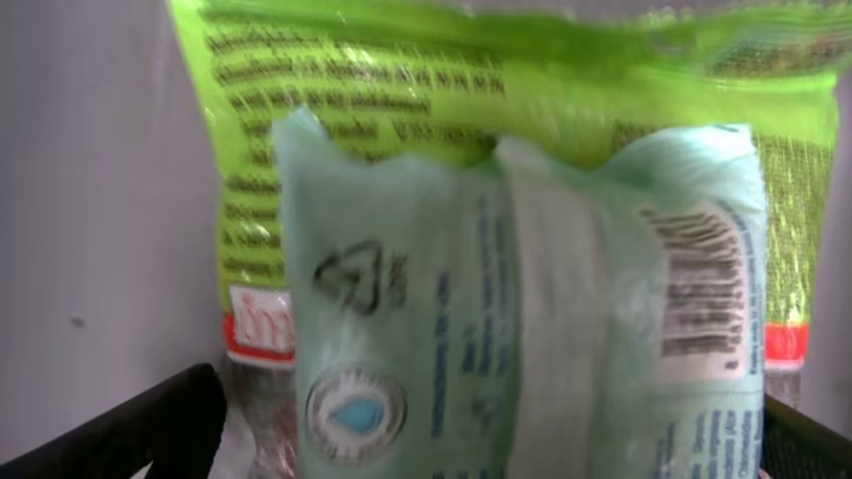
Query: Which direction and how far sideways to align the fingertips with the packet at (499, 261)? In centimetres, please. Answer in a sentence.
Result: The lateral offset of the packet at (499, 261) from the gripper fingertips is 0.8 centimetres to the right.
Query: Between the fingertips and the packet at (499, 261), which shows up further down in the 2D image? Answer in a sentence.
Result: In the 2D image, the fingertips appear further down.
